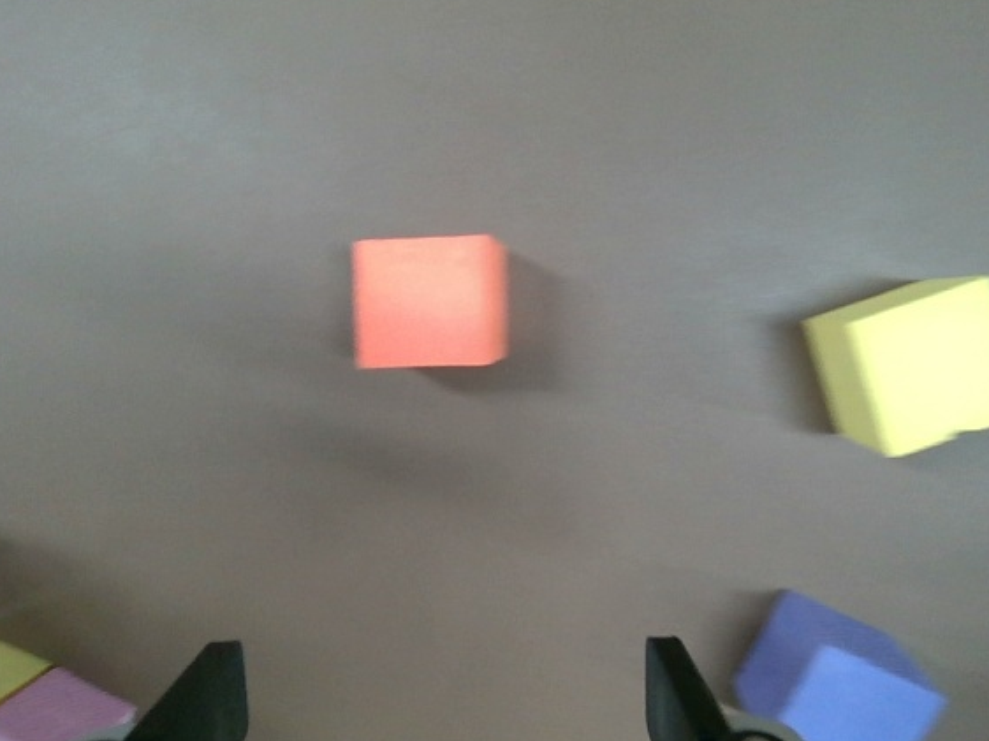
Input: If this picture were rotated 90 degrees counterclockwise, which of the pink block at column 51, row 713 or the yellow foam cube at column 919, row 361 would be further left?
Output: the yellow foam cube
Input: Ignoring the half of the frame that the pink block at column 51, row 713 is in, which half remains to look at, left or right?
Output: right
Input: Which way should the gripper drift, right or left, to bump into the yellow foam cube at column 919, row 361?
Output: right
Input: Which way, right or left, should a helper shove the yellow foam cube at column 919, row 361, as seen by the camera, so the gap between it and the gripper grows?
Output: right
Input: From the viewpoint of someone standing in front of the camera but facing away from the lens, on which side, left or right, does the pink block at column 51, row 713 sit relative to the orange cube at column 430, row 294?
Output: left
